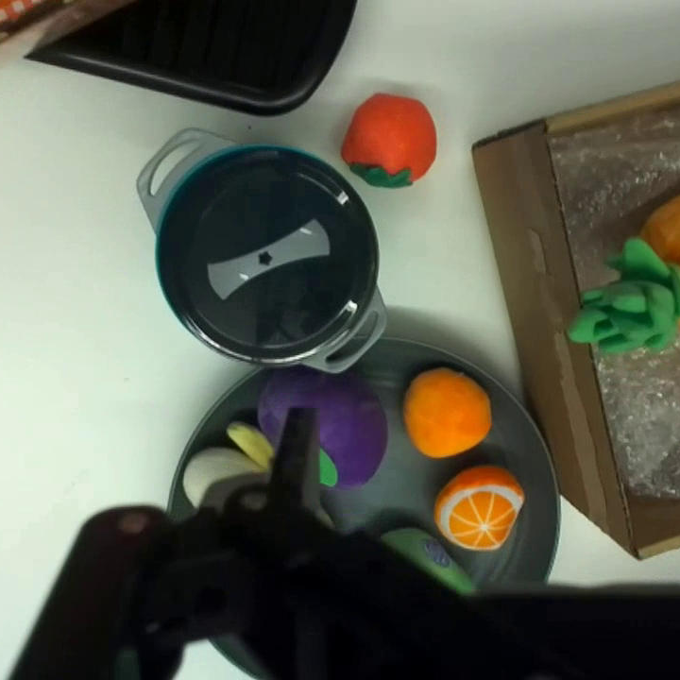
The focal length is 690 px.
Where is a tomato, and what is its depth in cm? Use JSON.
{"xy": [389, 137], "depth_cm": 39.2}
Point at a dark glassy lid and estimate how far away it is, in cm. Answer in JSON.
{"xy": [268, 316], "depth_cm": 35.8}
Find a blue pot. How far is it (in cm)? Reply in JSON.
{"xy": [177, 167], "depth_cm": 35.3}
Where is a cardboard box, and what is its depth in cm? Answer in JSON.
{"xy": [531, 275], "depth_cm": 39.2}
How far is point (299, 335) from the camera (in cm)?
36.1
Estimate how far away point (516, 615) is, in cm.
8.7
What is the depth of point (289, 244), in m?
0.35
